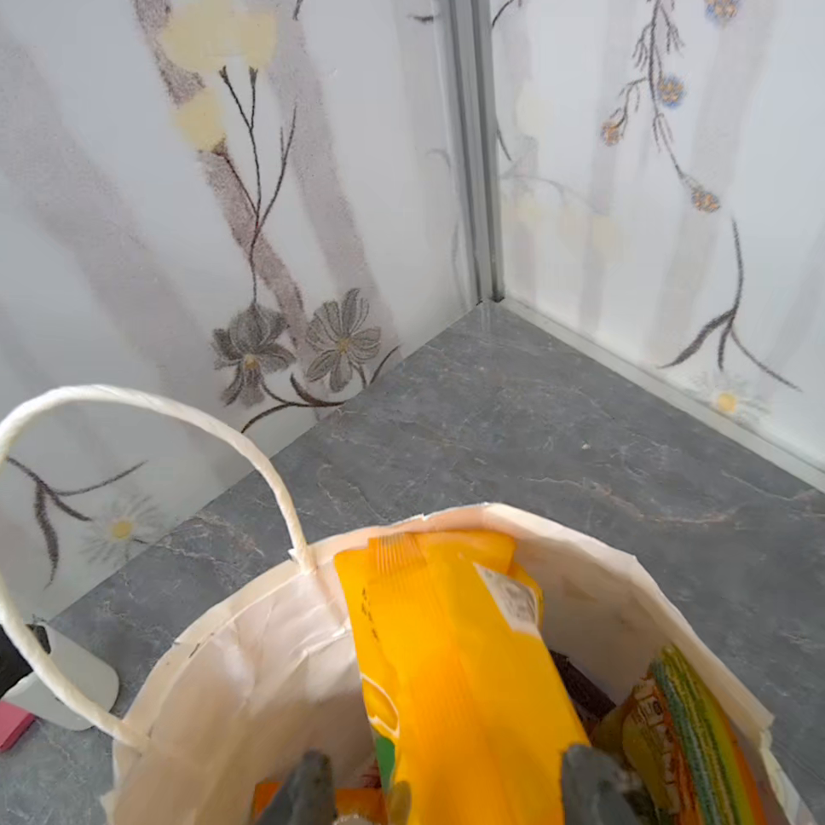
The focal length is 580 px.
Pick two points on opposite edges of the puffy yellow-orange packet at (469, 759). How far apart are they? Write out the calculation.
True span ≈ 5.5 cm
Opposite edges: (382, 775), (584, 739)
Span in pixels = √((584 − 382)² + (775 − 739)²) = 205 px
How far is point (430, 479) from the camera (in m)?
0.554
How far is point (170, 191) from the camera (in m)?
0.455
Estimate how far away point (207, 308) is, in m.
0.522
